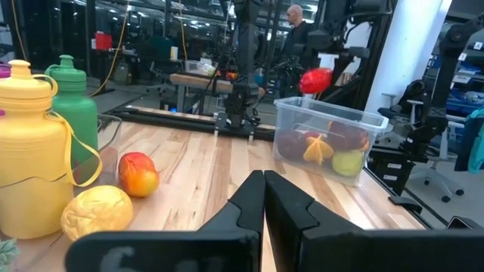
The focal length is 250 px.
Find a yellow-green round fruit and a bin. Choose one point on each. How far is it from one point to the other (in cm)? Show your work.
Yellow-green round fruit: at (349, 159), depth ≈ 54.7 cm
Bin: at (327, 132), depth ≈ 55.2 cm
Offset in the image plane ≈ 7.8 cm
Depth offset = 55.2 - 54.7 = 0.5 cm
Total distance = √(offset in the image plane² + depth offset²) = √(7.8² + 0.5²) = 7.8 cm
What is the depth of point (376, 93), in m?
3.564
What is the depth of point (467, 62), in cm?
346.2
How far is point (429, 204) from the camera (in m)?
2.277
